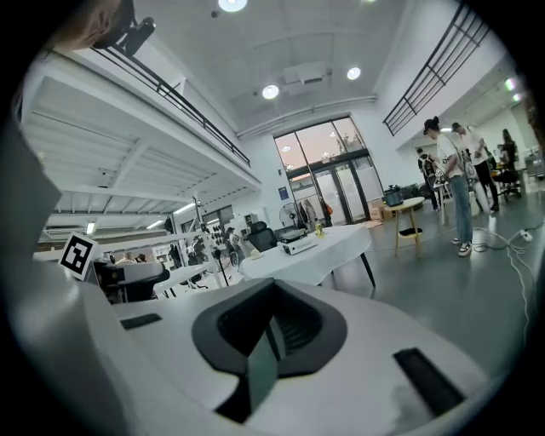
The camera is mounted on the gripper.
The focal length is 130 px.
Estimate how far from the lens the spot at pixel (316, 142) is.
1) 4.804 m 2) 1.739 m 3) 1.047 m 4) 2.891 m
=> 1) 4.804 m
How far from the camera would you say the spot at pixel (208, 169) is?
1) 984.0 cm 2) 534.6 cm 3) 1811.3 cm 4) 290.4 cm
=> 4) 290.4 cm
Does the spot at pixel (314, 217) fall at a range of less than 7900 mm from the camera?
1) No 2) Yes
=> 2) Yes
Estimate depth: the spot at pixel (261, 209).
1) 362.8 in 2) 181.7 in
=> 2) 181.7 in
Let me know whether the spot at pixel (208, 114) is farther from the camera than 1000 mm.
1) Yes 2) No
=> 1) Yes
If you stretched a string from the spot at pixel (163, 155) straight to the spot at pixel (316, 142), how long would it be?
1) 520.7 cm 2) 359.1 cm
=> 1) 520.7 cm
